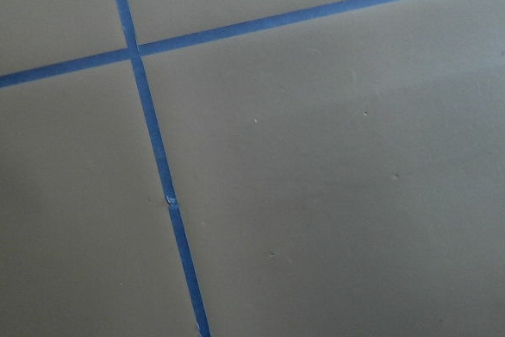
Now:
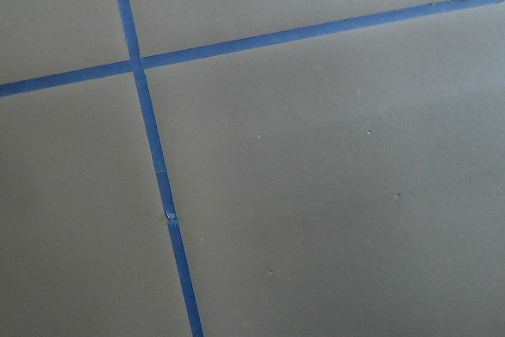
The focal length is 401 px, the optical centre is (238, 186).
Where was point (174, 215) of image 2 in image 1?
[174, 200]
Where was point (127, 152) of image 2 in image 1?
[126, 139]
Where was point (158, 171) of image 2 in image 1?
[158, 156]
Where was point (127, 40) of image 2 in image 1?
[123, 28]
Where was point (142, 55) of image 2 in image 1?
[139, 43]
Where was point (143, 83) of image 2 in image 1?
[140, 70]
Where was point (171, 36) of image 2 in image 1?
[166, 23]
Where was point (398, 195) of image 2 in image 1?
[396, 175]
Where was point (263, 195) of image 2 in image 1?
[261, 178]
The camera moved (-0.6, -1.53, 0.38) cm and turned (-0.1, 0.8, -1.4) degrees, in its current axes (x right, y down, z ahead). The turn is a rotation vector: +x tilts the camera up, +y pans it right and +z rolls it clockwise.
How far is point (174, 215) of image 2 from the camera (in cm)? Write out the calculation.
Match in image 1: (174, 200)
Lens distortion: small
Corrected for the turn = (174, 200) rotated by (0.1, -0.8, 1.4) degrees = (168, 198)
Disparity in y = 198 − 215 = -17 px
Pixels from centre = 198 − 186 = 12 px
Depth = (focal length × move down − pixels from centre × move ahead) ÷ disparity = (401 × (-1.53) − 12 × 0.38) ÷ (-17) = (-613.53 − 4.56) ÷ (-17) = -618.09 ÷ (-17) = 36.4 cm
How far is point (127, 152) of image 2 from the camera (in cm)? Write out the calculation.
Match in image 1: (126, 139)
Lens distortion: small
Corrected for the turn = (126, 139) rotated by (0.1, -0.8, 1.4) degrees = (121, 135)
Disparity in y = 135 − 152 = -17 px
Pixels from centre = 135 − 186 = -51 px
Depth = (focal length × move down − pixels from centre × move ahead) ÷ disparity = (401 × (-1.53) − (-51) × 0.38) ÷ (-17) = (-613.53 − (-19.38)) ÷ (-17) = -594.15 ÷ (-17) = 34.9 cm
